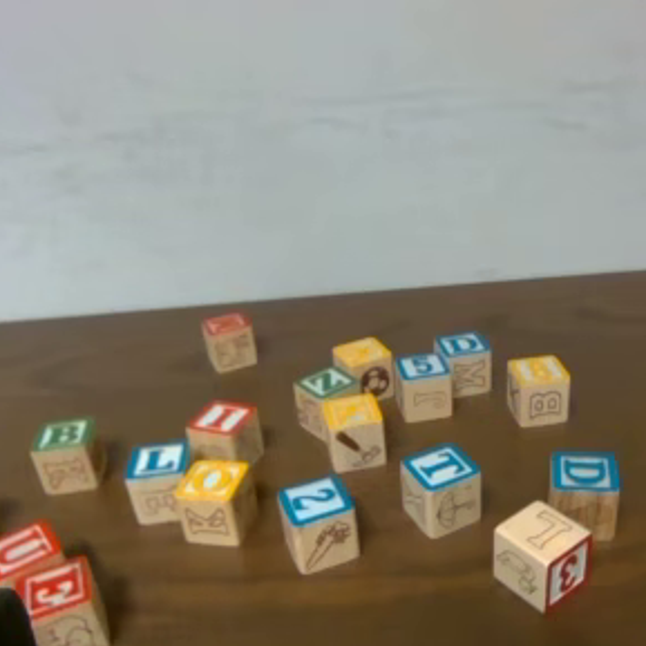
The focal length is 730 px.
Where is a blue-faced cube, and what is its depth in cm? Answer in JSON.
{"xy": [441, 472], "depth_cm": 35.0}
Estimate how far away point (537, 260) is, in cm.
61.8
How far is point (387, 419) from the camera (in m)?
0.446
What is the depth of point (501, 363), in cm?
50.0
